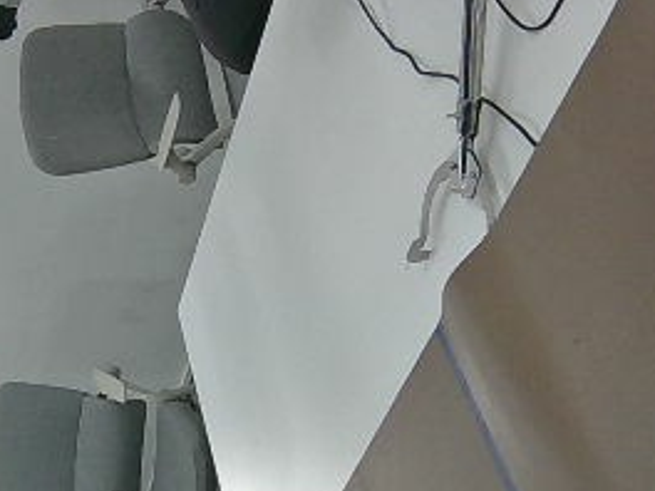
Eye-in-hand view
depth of the spot at pixel (x=385, y=73)
(A) 6.7 in (B) 24.2 in (C) 45.8 in (D) 12.8 in
Answer: C
depth of the spot at pixel (x=527, y=420)
(A) 58.6 in (B) 29.4 in
Answer: B
depth of the spot at pixel (x=512, y=212)
(A) 30.1 in (B) 44.9 in
Answer: A
